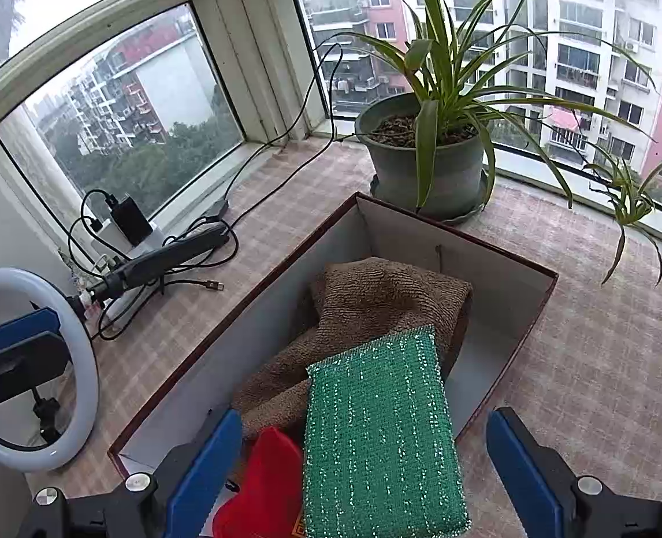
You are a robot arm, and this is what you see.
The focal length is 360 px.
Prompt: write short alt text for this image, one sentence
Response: A robot gripper over an open box of soft items on a checked surface by a window, with a potted plant and a ring light nearby.

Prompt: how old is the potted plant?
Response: Can't tell from a photo.

Prompt: which of the brown fuzzy towel @ (379, 294) and the point at (88, 151) does the camera see from farther away
Response: The point at (88, 151).

Prompt: What's the distance from my viewpoint to the red soft pouch @ (263, 508)?
Response: Approximately 177mm.

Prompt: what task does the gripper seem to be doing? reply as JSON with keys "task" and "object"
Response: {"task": "picking an item from or placing it into an open box", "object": "green sparkly pad"}

